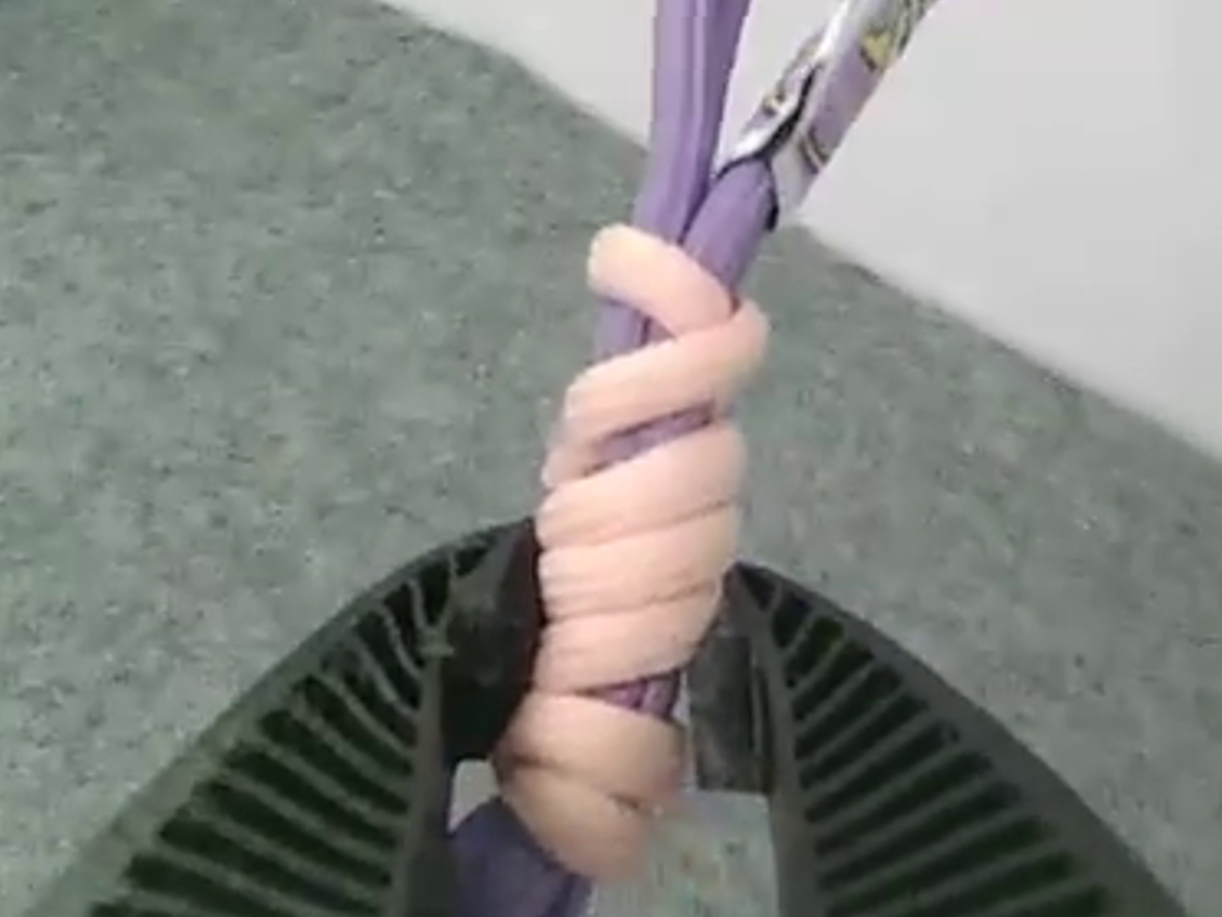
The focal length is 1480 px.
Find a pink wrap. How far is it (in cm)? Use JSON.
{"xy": [635, 543], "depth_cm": 11.2}
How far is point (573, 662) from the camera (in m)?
0.116
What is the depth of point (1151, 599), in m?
0.356
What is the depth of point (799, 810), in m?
0.093
